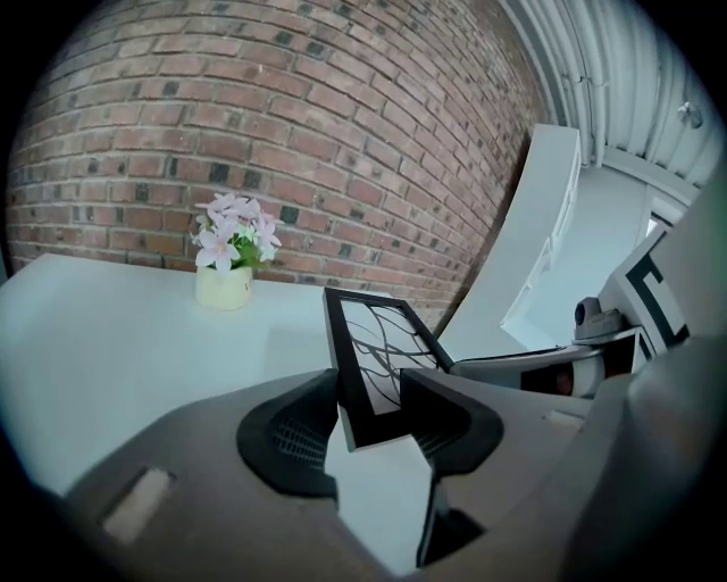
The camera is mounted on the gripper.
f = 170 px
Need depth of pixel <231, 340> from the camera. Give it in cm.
21.9 cm

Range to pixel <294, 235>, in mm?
404 mm

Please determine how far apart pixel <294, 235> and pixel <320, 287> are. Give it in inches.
6.3 in

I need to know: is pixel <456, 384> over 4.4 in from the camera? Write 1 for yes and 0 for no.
0

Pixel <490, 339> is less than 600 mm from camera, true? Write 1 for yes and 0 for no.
0

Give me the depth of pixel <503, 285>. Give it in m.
0.720 m

